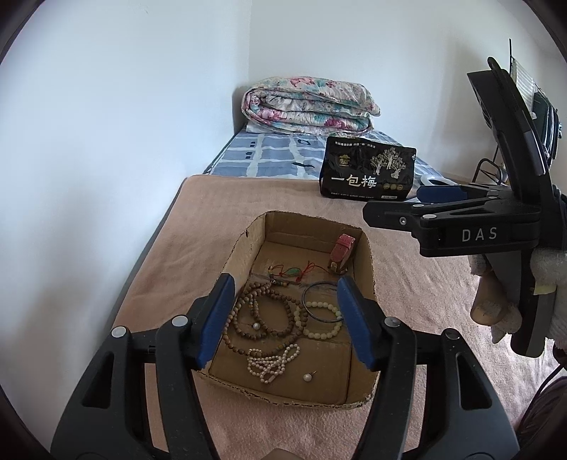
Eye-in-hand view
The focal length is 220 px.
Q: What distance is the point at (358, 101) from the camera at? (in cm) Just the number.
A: 96
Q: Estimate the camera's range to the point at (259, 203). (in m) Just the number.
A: 0.48
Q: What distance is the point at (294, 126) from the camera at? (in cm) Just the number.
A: 107
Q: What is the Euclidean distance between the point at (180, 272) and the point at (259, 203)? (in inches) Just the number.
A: 9
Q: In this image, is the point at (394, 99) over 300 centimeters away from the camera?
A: No.
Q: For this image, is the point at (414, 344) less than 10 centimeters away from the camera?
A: Yes.
